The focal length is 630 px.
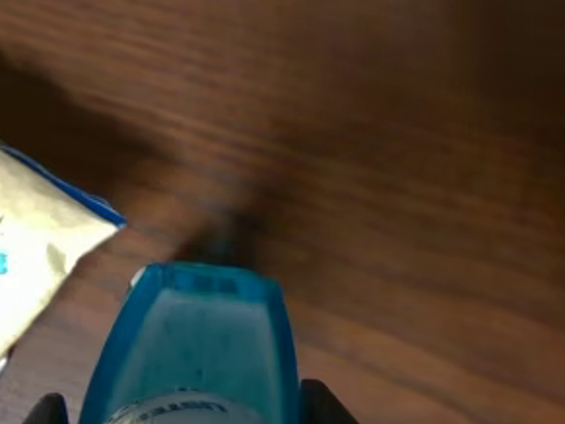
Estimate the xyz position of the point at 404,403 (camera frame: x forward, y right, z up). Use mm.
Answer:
(238, 43, -69)

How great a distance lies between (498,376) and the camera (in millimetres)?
242

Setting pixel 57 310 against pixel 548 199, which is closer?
pixel 57 310

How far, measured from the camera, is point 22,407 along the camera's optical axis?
0.734 ft

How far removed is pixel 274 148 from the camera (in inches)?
9.66

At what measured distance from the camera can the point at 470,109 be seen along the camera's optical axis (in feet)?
0.833

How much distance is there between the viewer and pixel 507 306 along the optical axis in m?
0.245

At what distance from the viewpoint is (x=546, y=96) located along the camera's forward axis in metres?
0.257

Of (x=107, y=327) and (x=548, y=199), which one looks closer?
(x=107, y=327)

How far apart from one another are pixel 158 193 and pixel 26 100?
0.066 meters

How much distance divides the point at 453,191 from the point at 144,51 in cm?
13.0

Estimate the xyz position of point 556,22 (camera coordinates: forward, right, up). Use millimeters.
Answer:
(261, 102, 72)

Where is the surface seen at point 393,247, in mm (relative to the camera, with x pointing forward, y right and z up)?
(244, 39, -13)

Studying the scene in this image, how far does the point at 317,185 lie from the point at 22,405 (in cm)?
13.9

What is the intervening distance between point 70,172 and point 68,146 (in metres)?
0.010

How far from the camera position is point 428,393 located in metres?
0.239

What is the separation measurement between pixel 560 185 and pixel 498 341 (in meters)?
0.062

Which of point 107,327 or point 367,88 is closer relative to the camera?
point 107,327

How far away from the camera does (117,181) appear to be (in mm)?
238

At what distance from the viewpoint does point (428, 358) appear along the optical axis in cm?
24.0

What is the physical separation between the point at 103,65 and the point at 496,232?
0.162m
